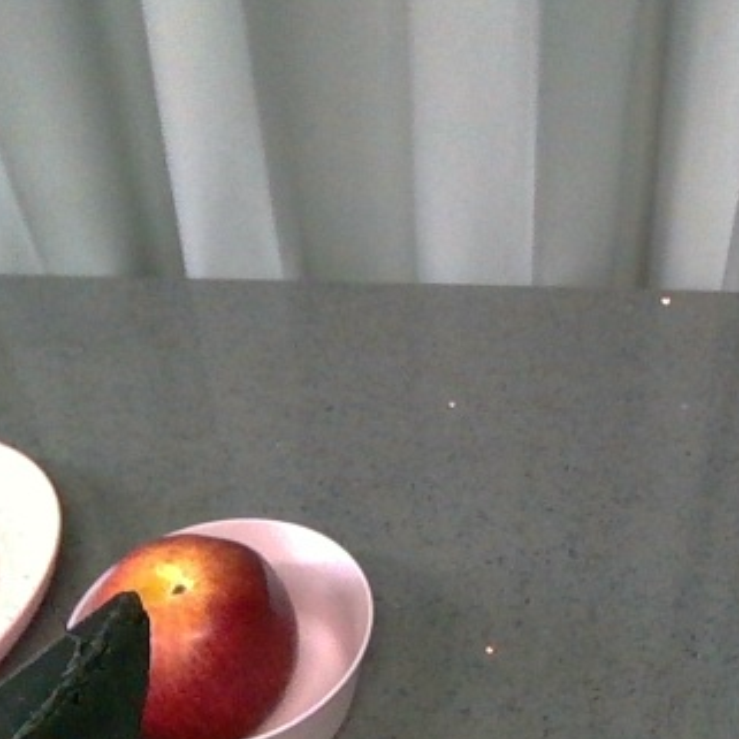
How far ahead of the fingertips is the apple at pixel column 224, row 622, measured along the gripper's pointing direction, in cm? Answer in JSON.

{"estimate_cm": 18}

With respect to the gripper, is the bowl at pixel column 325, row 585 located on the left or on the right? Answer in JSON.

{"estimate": "left"}

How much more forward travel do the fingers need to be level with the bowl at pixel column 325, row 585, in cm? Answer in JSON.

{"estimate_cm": 24}

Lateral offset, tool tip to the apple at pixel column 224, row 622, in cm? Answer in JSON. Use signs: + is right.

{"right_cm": -9}

